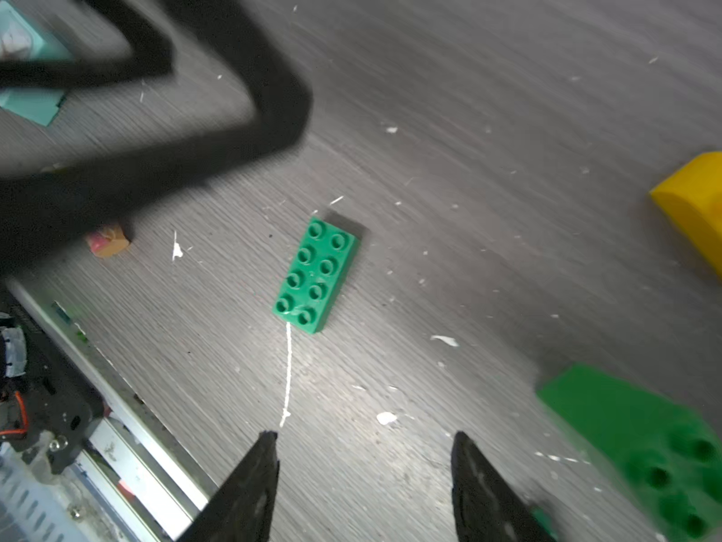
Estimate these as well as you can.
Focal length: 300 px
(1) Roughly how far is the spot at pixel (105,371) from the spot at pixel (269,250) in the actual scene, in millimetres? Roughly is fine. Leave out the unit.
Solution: 161
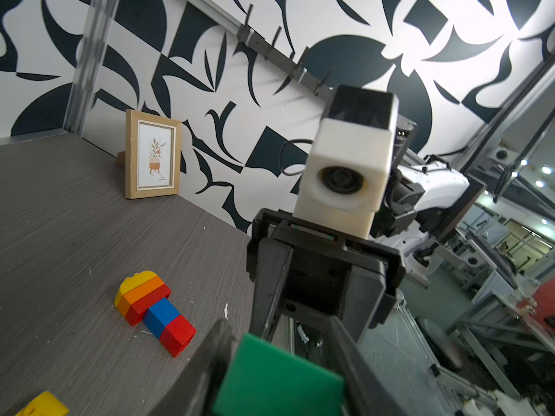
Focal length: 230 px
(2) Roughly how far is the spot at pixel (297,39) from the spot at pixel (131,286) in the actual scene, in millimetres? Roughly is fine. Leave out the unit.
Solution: 639
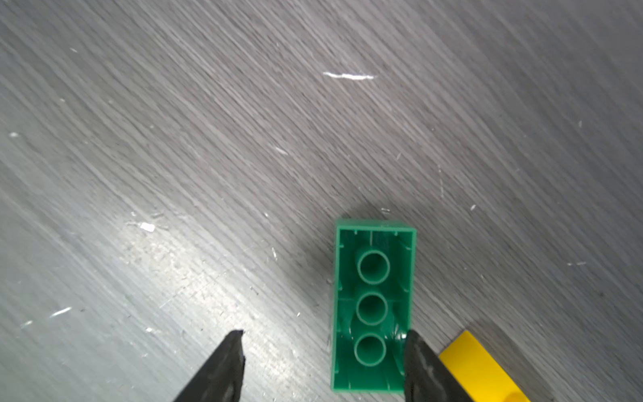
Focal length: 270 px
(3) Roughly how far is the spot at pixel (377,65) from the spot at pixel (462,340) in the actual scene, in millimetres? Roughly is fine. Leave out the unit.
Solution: 129
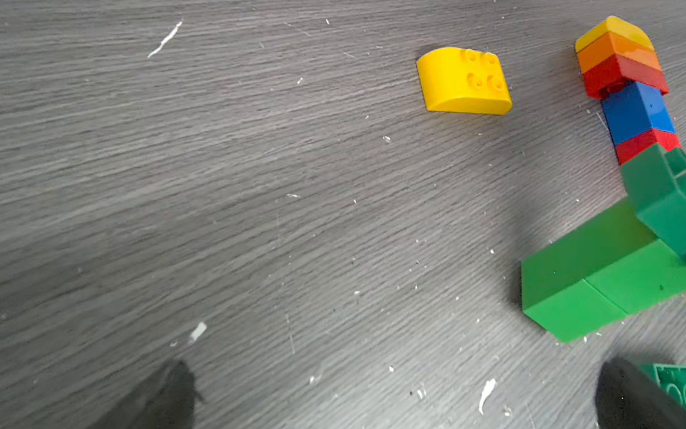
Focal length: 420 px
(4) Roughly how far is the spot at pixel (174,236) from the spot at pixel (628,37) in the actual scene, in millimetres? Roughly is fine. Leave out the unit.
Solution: 352
